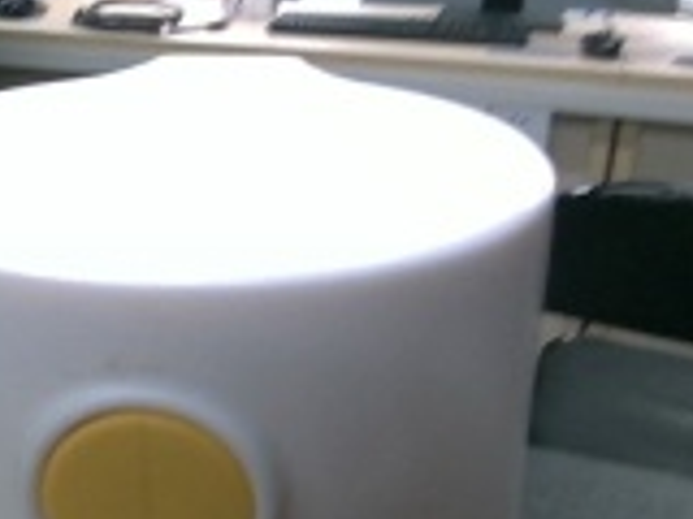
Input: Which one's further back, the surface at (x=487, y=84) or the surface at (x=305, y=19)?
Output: The surface at (x=305, y=19).
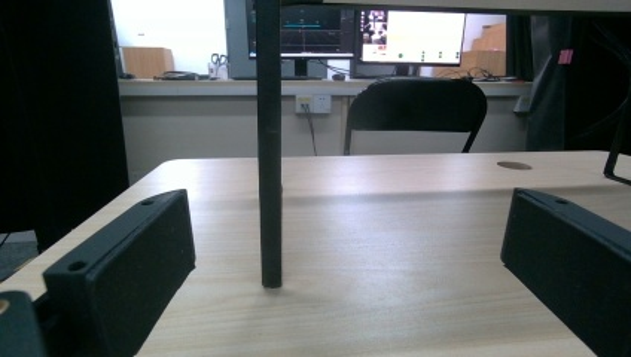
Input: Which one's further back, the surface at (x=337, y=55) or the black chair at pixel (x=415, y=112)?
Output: The surface at (x=337, y=55).
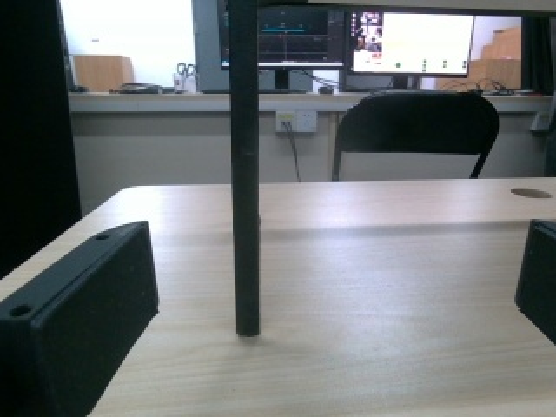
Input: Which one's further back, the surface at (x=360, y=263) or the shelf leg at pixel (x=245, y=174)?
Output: The surface at (x=360, y=263).
